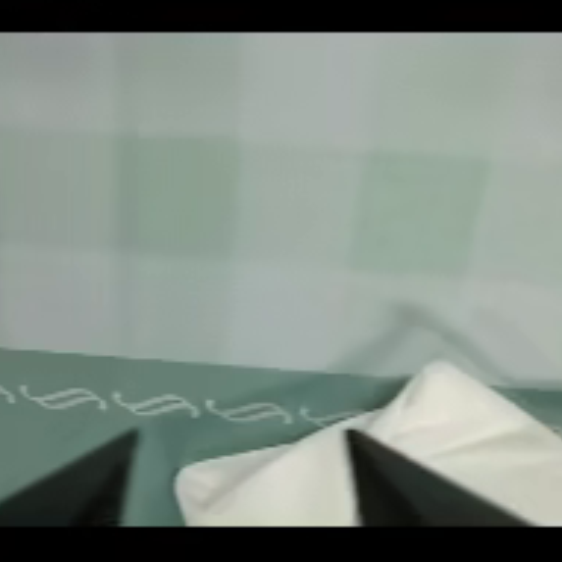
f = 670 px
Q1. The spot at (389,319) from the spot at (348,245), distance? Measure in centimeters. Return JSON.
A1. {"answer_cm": 3.4}

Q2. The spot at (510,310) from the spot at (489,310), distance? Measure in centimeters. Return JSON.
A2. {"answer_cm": 0.8}

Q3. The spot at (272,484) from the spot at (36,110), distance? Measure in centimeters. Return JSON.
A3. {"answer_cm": 17.0}

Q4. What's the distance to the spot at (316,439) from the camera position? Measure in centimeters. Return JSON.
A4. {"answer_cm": 27.1}

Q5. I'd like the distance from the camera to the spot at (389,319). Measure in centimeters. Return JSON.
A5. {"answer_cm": 25.9}

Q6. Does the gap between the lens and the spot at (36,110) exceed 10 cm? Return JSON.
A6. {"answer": true}

